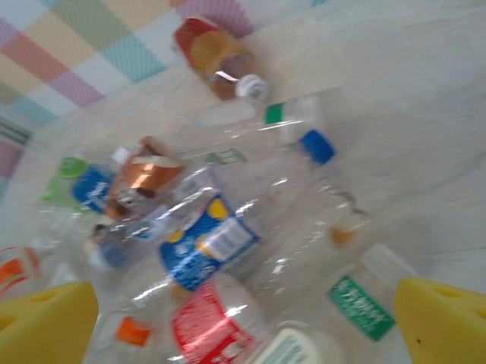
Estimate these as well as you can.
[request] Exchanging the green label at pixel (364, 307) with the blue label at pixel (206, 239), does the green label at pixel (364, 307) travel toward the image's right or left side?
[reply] Left
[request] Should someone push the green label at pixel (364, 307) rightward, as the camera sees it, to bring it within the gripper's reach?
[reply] No
